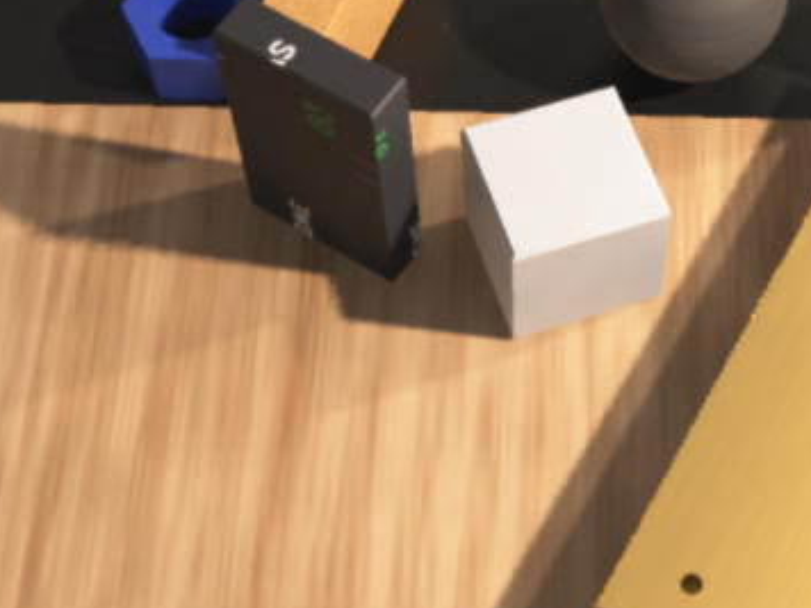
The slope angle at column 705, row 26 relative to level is 64 degrees.
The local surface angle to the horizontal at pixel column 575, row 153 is 0 degrees.
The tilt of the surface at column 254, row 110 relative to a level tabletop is 90 degrees.
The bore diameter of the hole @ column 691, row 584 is 0.006m.
